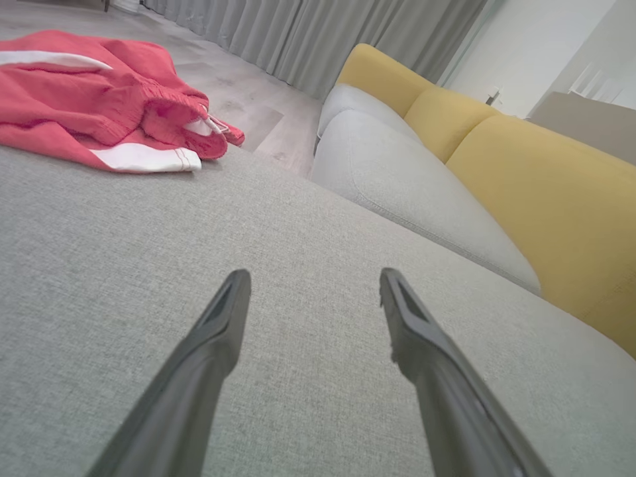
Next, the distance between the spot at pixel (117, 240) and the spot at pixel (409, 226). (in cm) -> 57.0 centimetres
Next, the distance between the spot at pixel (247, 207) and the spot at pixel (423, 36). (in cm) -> 380.4 centimetres
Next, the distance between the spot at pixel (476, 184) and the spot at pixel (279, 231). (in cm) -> 125.6 centimetres
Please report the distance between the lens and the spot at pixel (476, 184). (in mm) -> 1327 millimetres
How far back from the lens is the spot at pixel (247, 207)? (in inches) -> 12.0 inches
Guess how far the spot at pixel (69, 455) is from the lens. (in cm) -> 12.0 centimetres
